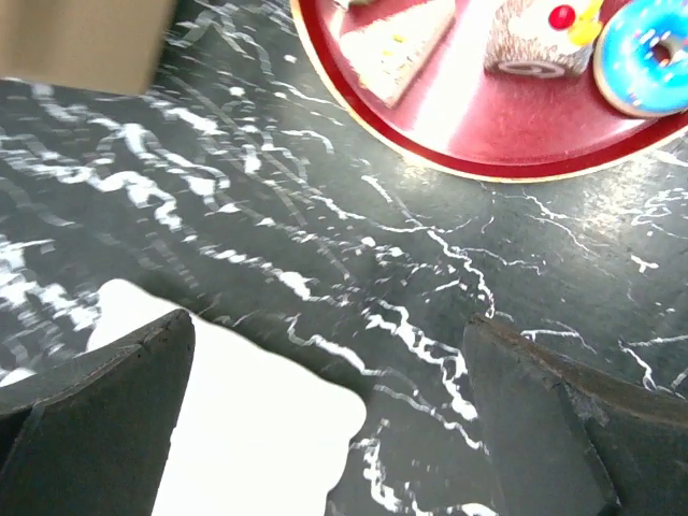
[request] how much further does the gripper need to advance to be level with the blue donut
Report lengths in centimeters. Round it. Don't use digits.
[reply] sixteen centimetres
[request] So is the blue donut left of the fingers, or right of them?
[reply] right
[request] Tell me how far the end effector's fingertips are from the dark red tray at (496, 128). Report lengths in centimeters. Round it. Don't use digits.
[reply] twenty-two centimetres
